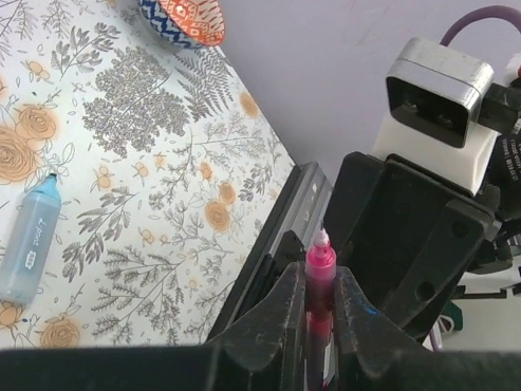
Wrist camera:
In a horizontally flipped copy of this photo, which side of the light blue pen near column 20, row 272 would the pink pen near column 321, row 257 be on: left or right?
a. right
b. left
Answer:
b
Would the pink pen near column 321, row 257 need a longer hook than the light blue pen near column 20, row 272 to pull it in to the camera?
a. no
b. yes
Answer:
a
Suppose a fan blew on the light blue pen near column 20, row 272 from the side that faces away from the centre of the picture. Which way would it get pushed, right or left?
a. right
b. left
Answer:
a
